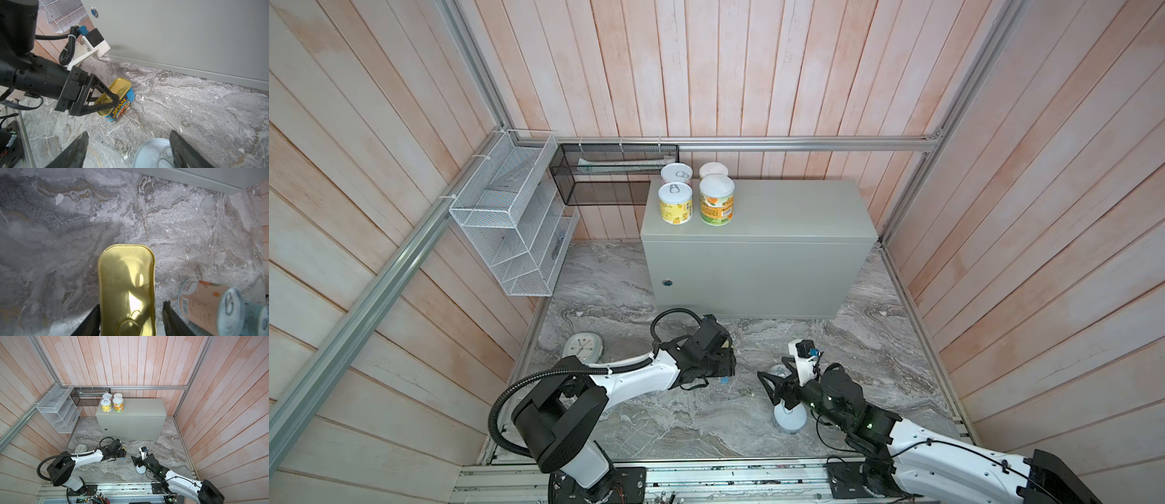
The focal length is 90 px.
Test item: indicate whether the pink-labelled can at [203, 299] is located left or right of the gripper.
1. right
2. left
1. right

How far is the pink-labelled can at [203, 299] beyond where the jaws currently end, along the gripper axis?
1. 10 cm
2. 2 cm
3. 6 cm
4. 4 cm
4. 4 cm

